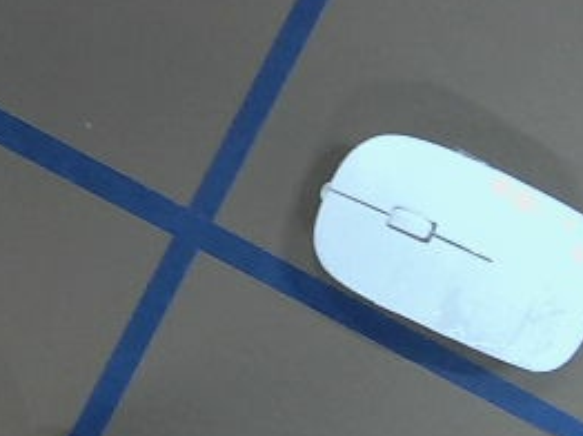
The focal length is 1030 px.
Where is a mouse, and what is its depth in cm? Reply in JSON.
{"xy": [463, 254], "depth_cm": 34.8}
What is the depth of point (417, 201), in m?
0.344
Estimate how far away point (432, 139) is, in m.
0.365
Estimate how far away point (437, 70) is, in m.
0.363
